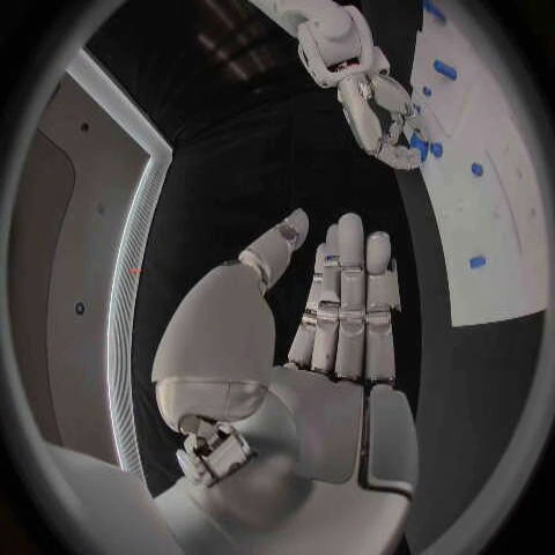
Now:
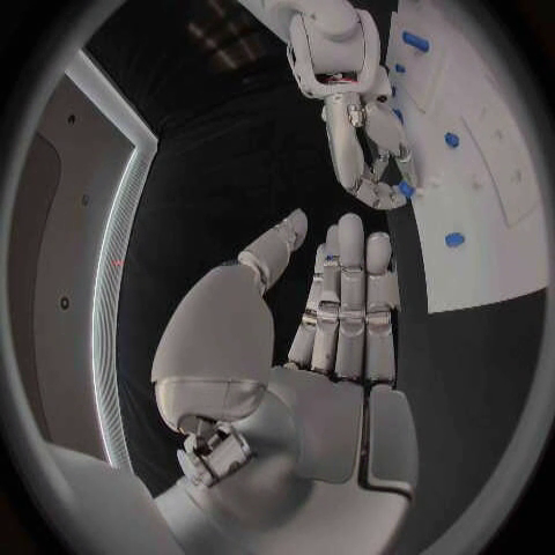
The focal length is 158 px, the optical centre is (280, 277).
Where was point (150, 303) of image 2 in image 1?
[167, 311]
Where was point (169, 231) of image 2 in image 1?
[186, 241]
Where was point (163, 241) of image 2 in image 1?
[180, 250]
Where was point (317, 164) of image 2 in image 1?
[334, 174]
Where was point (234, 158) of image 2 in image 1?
[250, 169]
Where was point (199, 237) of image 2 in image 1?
[217, 247]
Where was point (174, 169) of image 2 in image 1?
[189, 179]
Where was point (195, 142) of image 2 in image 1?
[210, 152]
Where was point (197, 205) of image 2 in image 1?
[214, 215]
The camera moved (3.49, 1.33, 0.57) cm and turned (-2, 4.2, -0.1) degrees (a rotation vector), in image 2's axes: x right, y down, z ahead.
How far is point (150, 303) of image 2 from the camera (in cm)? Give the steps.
In image 1: (167, 311)
Lens distortion: too large to triangulate
Depth ≈ 72.6 cm
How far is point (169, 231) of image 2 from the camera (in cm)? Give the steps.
In image 1: (186, 241)
Lens distortion: too large to triangulate
Depth ≈ 80.5 cm
